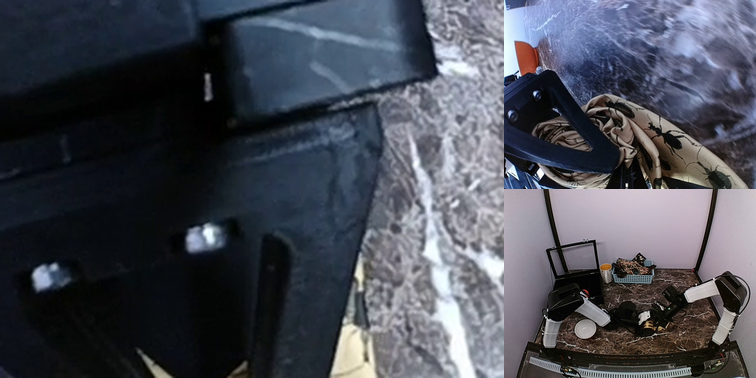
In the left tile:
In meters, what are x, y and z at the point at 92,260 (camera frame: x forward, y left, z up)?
(0.075, 0.020, -0.009)

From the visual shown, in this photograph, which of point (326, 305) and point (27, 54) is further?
point (326, 305)

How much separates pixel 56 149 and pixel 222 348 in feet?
0.200

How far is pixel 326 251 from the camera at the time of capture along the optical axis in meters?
0.078

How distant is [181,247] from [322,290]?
20 millimetres

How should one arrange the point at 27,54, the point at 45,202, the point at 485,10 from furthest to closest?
the point at 485,10 > the point at 45,202 > the point at 27,54

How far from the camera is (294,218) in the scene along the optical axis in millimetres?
76

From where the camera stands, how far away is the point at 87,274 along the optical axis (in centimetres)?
7.6

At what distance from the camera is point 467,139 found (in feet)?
0.579

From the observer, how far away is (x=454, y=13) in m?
0.217

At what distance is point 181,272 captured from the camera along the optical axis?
0.370ft

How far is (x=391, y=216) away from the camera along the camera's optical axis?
16.1 cm

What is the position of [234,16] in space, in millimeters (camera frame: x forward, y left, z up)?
(50, 1, 14)

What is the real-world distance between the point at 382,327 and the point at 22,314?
0.090m

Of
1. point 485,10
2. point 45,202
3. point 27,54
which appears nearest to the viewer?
point 27,54

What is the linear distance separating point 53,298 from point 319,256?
0.039 m

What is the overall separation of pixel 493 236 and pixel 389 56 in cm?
11.8

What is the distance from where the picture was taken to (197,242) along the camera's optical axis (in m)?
0.076

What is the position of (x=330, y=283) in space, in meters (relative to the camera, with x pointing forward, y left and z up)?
(0.081, -0.010, -0.013)

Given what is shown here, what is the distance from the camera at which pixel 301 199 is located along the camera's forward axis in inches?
2.94

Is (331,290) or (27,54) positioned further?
(331,290)
